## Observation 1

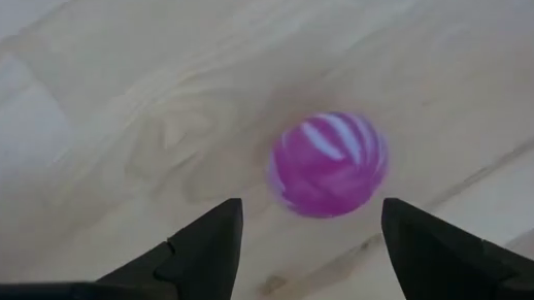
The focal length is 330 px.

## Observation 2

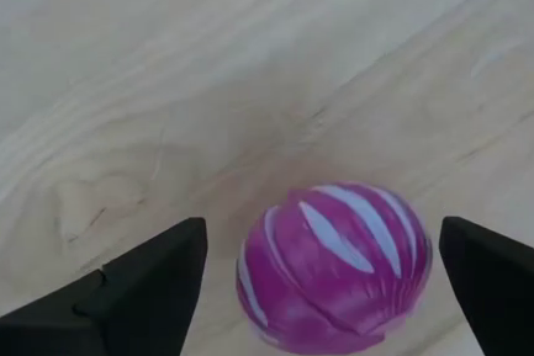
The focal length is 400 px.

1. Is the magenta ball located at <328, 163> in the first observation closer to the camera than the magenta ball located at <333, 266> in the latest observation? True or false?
False
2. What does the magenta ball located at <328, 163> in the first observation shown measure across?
4.8 cm
